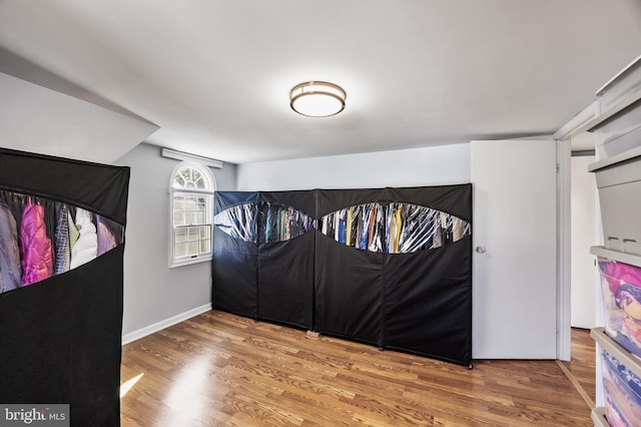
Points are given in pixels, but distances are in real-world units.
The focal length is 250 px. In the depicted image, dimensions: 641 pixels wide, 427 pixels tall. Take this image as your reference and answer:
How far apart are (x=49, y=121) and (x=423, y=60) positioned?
228 cm

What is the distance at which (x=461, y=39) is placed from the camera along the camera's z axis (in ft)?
3.77

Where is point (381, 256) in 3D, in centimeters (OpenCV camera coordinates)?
(66, 47, 270)

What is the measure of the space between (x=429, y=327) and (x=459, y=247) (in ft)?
2.82

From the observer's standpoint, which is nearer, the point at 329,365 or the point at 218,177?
the point at 329,365

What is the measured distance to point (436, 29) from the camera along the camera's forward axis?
109 cm

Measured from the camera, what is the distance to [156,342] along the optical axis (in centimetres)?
276

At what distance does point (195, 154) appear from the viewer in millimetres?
3428

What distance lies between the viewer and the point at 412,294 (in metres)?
2.55

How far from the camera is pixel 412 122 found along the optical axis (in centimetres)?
221

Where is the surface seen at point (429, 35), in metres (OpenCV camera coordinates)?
(0.50, -0.81, 1.13)

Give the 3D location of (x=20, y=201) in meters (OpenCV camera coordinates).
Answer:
(-1.14, -0.04, 0.94)

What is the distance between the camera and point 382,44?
119cm

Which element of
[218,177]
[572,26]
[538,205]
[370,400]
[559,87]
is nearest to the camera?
[572,26]

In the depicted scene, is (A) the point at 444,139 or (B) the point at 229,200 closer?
(A) the point at 444,139

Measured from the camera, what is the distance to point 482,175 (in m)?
2.43

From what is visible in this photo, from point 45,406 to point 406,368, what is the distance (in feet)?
7.94

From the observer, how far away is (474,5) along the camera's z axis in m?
0.97

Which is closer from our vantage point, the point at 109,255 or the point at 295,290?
the point at 109,255

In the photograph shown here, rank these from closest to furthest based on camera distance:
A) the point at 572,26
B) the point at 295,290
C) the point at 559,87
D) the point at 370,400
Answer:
1. the point at 572,26
2. the point at 559,87
3. the point at 370,400
4. the point at 295,290

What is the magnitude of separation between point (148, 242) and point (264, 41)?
2.79m

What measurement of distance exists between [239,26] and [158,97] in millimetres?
1038

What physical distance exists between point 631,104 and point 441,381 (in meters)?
2.26
